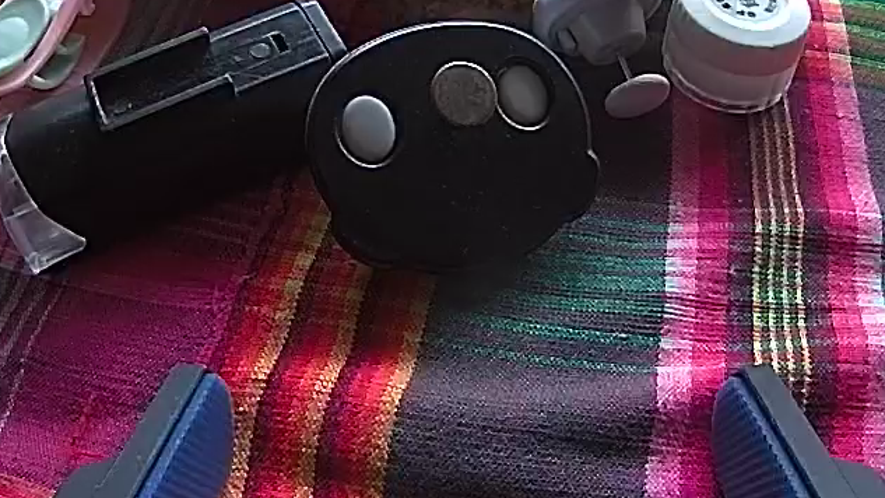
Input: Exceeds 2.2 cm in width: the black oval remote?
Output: yes
